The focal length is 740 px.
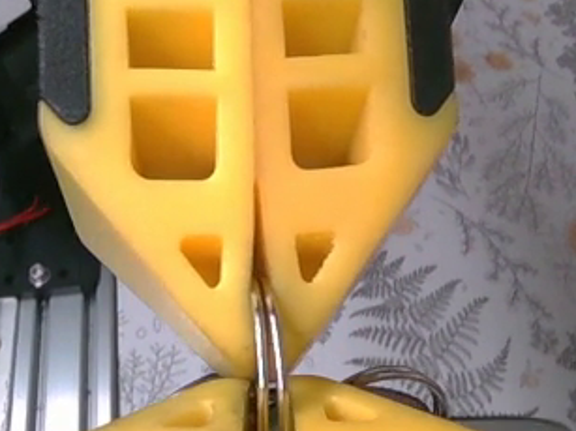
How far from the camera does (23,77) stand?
40.3cm

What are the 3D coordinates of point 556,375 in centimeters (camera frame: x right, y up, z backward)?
(15.8, -9.3, -45.1)

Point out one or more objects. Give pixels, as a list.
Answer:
- keyring [269, 332]

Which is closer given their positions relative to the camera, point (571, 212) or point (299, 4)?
point (299, 4)

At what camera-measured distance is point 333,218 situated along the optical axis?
90 millimetres

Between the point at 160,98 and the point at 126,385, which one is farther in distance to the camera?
the point at 126,385

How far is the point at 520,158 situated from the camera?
0.543 meters

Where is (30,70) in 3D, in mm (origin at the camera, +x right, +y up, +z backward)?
(-146, 82, -404)

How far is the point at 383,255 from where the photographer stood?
494 millimetres

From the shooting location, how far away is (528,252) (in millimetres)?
498

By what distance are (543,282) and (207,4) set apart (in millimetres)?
439

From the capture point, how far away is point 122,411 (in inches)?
17.04

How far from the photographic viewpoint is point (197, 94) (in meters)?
0.087

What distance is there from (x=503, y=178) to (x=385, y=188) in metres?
0.463

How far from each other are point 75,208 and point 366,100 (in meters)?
0.040

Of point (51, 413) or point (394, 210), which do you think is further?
point (51, 413)

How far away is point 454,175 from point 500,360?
139 mm

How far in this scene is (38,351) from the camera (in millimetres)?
456
